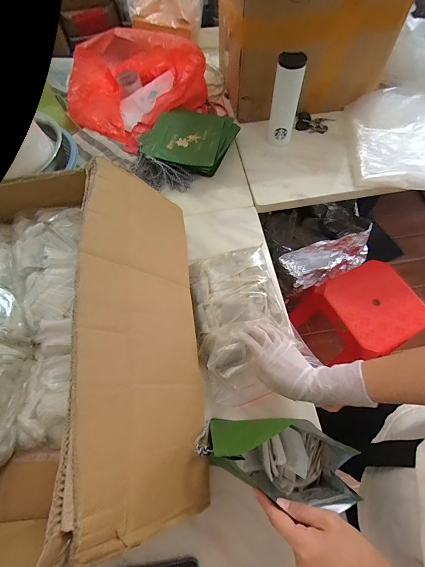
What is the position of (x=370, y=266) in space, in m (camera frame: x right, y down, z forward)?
(0.524, -0.057, 0.949)

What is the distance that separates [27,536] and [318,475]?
437mm

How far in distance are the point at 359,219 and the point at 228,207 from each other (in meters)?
0.563

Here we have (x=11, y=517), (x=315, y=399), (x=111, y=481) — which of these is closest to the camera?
(x=111, y=481)

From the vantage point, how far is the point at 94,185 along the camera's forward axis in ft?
1.561

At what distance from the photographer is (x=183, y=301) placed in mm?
554

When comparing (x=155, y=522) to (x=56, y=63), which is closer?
(x=155, y=522)

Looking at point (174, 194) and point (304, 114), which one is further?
point (304, 114)

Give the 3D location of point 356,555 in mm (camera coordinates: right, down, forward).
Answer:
(141, 265, 279)

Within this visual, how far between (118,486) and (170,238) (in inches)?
16.39

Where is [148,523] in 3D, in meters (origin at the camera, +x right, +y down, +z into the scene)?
(-0.077, 0.290, 0.346)

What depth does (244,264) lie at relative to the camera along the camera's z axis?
0.600 meters

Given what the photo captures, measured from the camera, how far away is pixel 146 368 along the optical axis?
42.5 cm

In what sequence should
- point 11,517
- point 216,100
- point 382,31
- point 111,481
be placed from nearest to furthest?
1. point 111,481
2. point 11,517
3. point 382,31
4. point 216,100

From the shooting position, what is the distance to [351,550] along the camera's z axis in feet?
0.923

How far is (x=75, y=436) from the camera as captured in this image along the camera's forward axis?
1.039ft

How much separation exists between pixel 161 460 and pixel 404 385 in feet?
1.068

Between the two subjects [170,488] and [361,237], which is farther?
[361,237]

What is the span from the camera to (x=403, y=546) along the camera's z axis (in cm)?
32.2

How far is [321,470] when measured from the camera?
1.424 feet

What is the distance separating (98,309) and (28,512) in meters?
0.438

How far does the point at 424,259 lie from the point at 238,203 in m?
1.260

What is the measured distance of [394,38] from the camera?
0.782 meters
